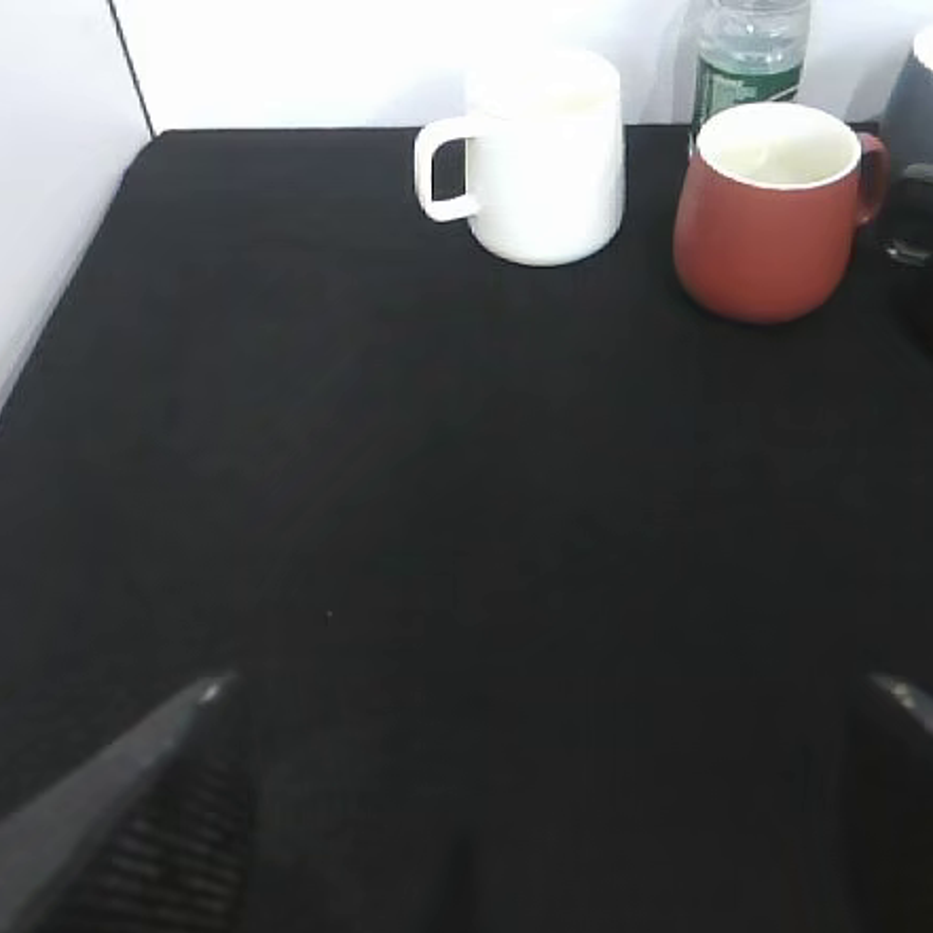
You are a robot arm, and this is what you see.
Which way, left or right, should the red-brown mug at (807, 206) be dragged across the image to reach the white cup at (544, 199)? Left
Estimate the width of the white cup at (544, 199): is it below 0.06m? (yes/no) No
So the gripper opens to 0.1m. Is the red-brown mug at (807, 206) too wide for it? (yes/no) No
